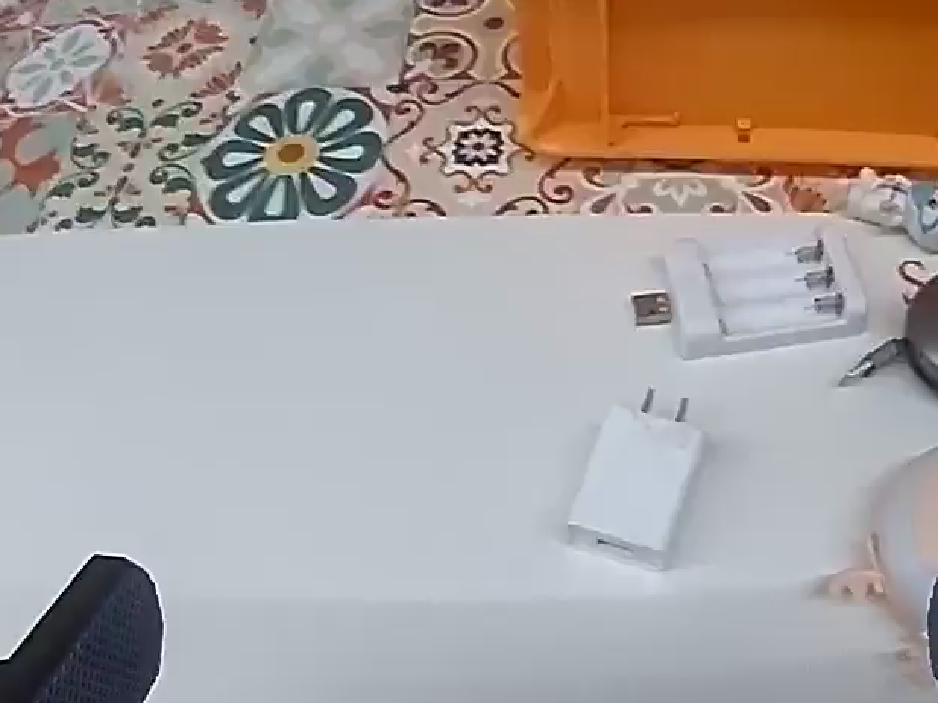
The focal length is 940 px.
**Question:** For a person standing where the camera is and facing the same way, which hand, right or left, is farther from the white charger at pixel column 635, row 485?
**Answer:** Left

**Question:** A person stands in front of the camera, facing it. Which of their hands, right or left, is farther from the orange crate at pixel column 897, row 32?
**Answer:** Right

